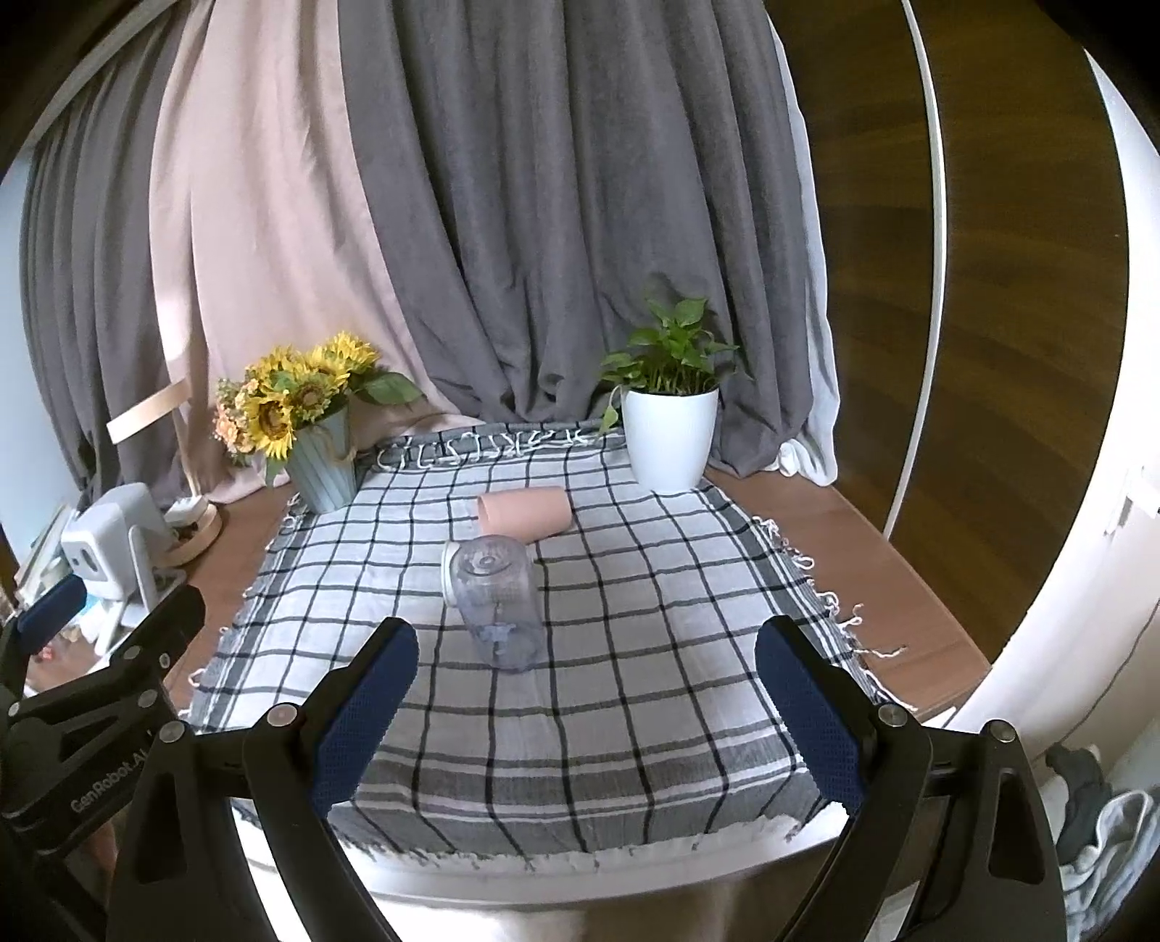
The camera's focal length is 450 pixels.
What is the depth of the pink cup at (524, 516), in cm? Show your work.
Real span ≈ 6.8 cm
Opposite edges: (521, 488), (527, 543)
Span in pixels = sqrt((527 - 521)^2 + (543 - 488)^2) = 55 px
Depth = focal length * real span / span in pixels = 450 * 6.8 / 55 = 55.6 cm
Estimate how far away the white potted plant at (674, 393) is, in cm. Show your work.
Real span ≈ 16.3 cm
Opposite edges: (603, 375), (717, 405)
Span in pixels = sqrt((717 - 603)^2 + (405 - 375)^2) = 118 px
Depth = focal length * real span / span in pixels = 450 * 16.3 / 118 = 62.2 cm
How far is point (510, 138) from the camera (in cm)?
51.6
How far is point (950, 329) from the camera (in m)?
0.35
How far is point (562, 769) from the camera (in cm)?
30.7
